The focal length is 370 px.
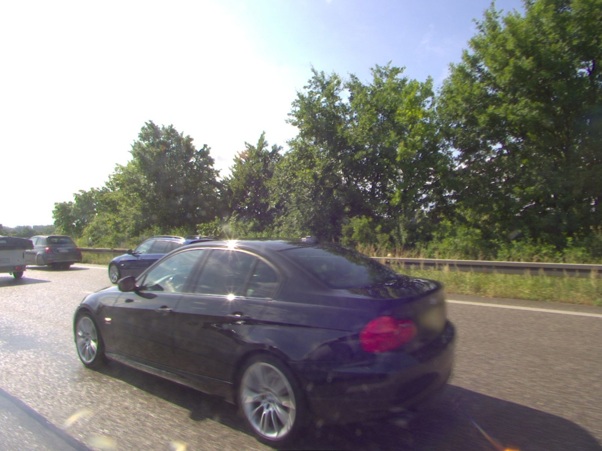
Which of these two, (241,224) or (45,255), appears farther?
(241,224)

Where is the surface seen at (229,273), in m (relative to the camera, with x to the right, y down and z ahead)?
(-0.58, 0.37, 3.03)

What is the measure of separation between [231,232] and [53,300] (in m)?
10.9

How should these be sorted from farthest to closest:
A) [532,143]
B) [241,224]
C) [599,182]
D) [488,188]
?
1. [241,224]
2. [488,188]
3. [532,143]
4. [599,182]

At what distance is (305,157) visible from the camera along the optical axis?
771 inches

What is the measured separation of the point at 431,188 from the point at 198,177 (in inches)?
610

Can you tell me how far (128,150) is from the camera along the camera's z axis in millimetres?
25899

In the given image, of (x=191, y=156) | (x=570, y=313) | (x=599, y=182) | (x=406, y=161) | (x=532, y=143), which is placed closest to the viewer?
(x=570, y=313)

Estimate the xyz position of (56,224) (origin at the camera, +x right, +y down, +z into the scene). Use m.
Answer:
(-26.95, -0.10, 41.56)

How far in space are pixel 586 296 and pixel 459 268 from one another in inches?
109

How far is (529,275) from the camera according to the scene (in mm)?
8716

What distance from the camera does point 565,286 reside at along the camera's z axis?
26.9ft

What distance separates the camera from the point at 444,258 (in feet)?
39.3

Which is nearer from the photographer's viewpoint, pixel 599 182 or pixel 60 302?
pixel 60 302

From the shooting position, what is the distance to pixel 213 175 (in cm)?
2530

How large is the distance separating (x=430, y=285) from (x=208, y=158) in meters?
19.7

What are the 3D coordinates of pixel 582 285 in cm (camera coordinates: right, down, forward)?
(626, 129, 799)

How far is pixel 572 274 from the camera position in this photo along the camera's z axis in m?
8.35

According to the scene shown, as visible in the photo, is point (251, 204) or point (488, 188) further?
point (251, 204)

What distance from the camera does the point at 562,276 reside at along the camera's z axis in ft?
27.8

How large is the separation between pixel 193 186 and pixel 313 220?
1118cm

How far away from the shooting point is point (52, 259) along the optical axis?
15826 millimetres

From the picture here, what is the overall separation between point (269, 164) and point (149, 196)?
801cm
